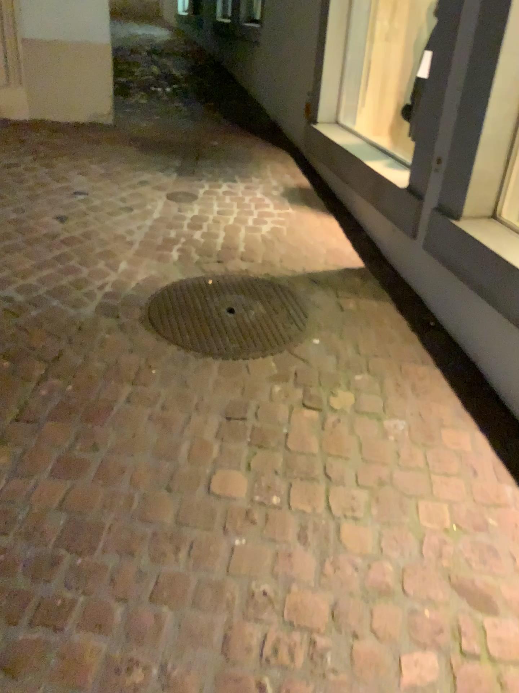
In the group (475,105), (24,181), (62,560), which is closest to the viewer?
(62,560)

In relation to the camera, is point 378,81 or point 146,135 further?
point 146,135

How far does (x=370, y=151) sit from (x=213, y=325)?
1.60 m

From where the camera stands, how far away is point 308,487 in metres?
1.62

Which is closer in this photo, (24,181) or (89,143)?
(24,181)

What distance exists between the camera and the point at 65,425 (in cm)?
179

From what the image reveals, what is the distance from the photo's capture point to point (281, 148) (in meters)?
4.58

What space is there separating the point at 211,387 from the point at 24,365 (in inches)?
25.9

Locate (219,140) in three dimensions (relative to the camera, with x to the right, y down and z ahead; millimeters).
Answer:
(-314, -1573, 4613)

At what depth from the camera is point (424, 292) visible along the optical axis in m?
2.51

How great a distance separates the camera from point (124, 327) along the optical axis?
89.7 inches

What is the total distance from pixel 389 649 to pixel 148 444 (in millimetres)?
859

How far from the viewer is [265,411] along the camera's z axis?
6.21 ft

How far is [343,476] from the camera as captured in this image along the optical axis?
1.67 m

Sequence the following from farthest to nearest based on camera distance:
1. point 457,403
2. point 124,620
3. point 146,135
1. point 146,135
2. point 457,403
3. point 124,620

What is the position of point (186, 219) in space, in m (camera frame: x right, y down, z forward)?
(-0.40, -0.66, 3.20)

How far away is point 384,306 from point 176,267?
98 centimetres

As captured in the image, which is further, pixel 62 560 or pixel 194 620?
pixel 62 560

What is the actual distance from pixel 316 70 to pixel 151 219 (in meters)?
1.68

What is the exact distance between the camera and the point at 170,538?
1455 millimetres

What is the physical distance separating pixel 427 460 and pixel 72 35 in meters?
4.02

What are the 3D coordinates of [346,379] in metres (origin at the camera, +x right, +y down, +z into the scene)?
(0.31, 0.14, 2.06)

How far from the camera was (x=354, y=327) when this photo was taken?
7.74 ft
